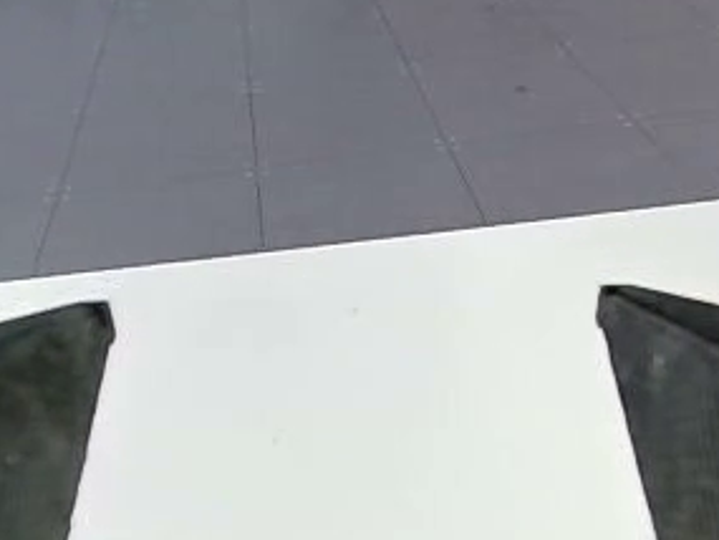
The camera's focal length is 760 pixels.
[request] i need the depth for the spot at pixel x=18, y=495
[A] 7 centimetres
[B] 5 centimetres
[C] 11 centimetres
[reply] A
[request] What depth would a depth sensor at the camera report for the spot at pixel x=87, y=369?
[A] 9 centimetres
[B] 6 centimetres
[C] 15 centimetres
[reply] A
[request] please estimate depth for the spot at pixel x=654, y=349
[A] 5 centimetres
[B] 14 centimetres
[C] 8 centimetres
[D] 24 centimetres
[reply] C
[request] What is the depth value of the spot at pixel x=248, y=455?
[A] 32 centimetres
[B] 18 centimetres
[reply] A
